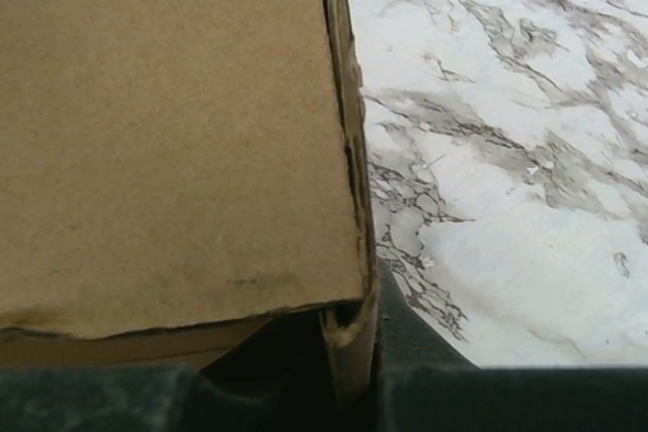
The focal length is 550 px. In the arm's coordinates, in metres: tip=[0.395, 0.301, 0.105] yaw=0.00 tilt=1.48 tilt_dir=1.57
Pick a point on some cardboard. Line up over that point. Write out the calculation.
Cardboard: at (168, 93)
Going straight down, the gripper lands at: (360, 271)
Error right in the image: about -0.031 m
Error up in the image: about -0.003 m
Image right, in the arm's axes = (cos(yaw), sin(yaw)) = (cos(0.00), sin(0.00)) = (1.000, 0.000)
Image up, in the arm's axes = (-sin(yaw), cos(yaw)) = (0.000, 1.000)
Move = error right * image right + error up * image up = -0.031 * (1.000, 0.000) + (-0.003) * (0.000, 1.000) = (-0.031, -0.003) m
Target = tip + move = (0.395, 0.301) + (-0.031, -0.003) = (0.364, 0.298) m
Length of the move = sqrt((-0.031)^2 + (-0.003)^2) = 0.031 m
Lined up before the move (within 0.02 m)? 0.031 >= 0.02, so no
